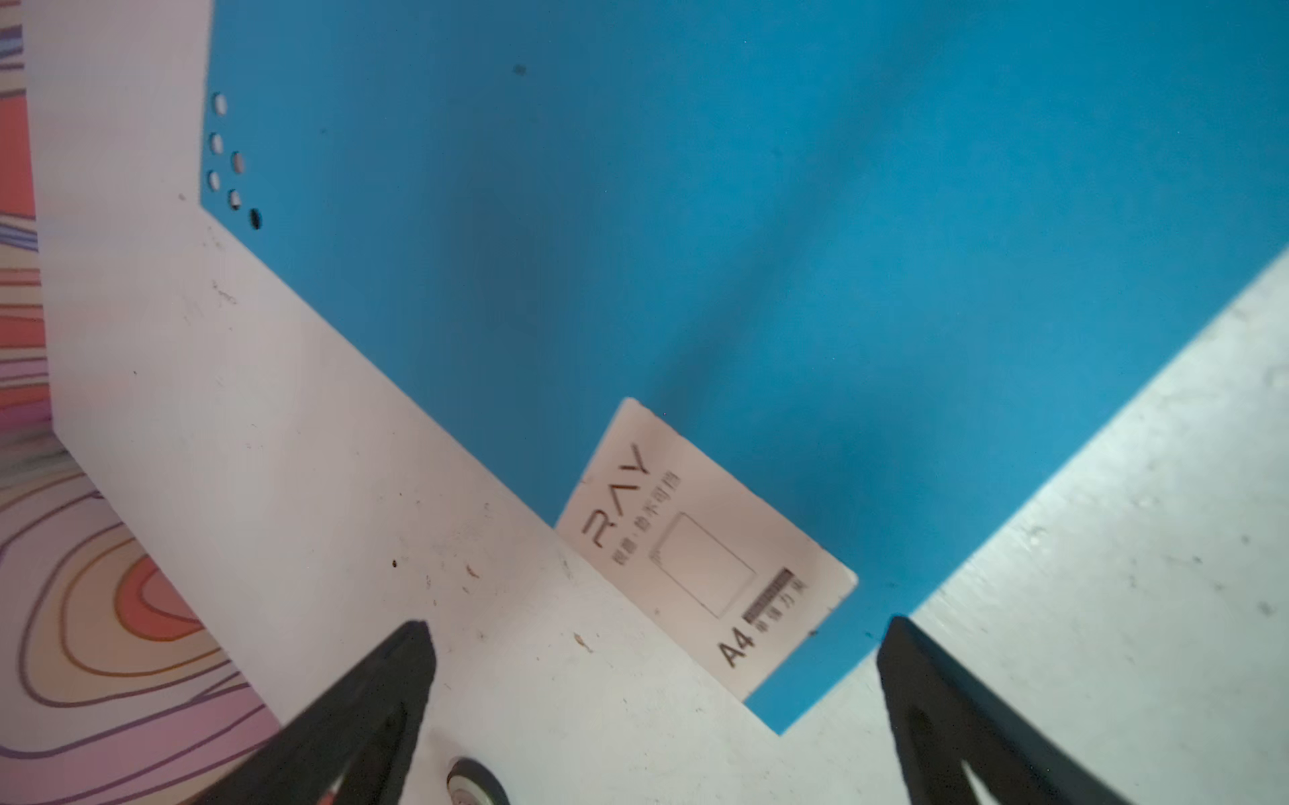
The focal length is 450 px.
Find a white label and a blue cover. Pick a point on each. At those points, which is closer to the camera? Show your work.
White label: pixel (767, 571), depth ≈ 14.9 cm
Blue cover: pixel (875, 233), depth ≈ 10.7 cm
Depths: 10.7 < 14.9
Closer to the camera: blue cover
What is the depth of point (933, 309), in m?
0.11
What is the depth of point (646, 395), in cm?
14.6
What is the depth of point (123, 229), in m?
0.27
